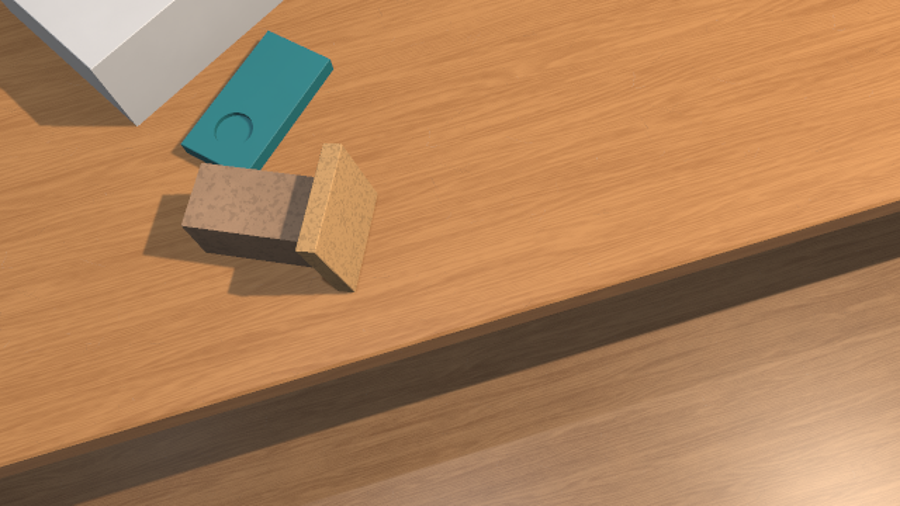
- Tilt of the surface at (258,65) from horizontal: 0 deg
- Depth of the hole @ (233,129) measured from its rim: 4 mm
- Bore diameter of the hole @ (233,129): 29 mm
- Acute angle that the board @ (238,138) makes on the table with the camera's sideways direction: 60 deg
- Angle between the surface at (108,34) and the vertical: 90 deg
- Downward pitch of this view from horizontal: 68 deg
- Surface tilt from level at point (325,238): 77 deg
